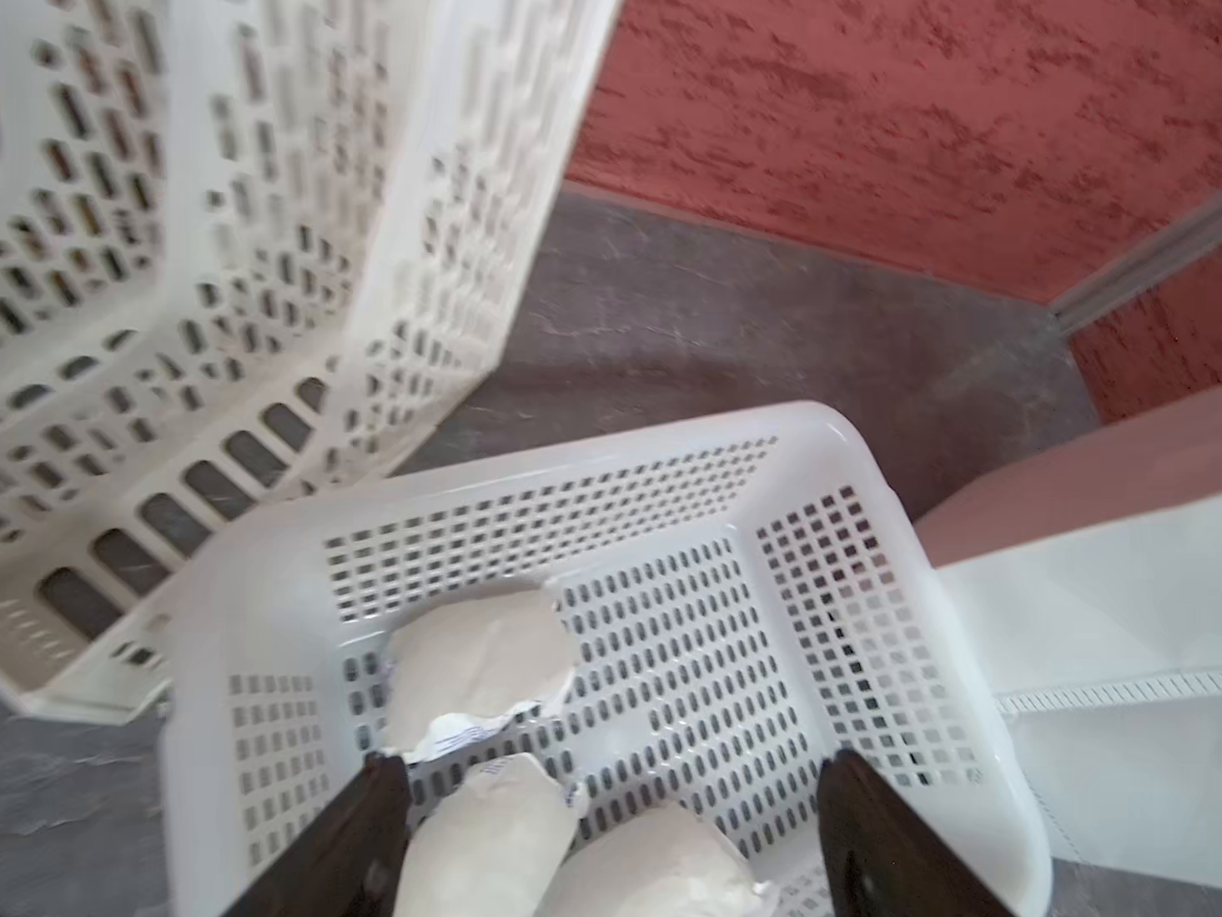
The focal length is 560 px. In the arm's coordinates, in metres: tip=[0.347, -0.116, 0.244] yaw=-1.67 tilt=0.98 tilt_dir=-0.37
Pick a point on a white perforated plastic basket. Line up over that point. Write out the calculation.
White perforated plastic basket: pixel (716, 540)
Spot straight below the gripper: (448, 764)
Gap right in the picture ≈ 0.168 m
Gap up in the picture ≈ 0.131 m
Picture right, in the arm's axes = (cos(yaw), sin(yaw)) = (cos(-1.67), sin(-1.67)) = (-0.099, -0.995)
Picture up, in the arm's axes = (-sin(yaw), cos(yaw)) = (0.995, -0.099)
Move = gap right · picture right + gap up · picture up = 0.168 · (-0.099, -0.995) + 0.131 · (0.995, -0.099) = (0.114, -0.180) m
New position = tip + move = (0.347, -0.116) + (0.114, -0.180) = (0.461, -0.296) m
Length of the move = √(0.114² + (-0.180)²) = 0.213 m
Lined up before the move (within 0.02 m)? 0.213 ≥ 0.02, so no
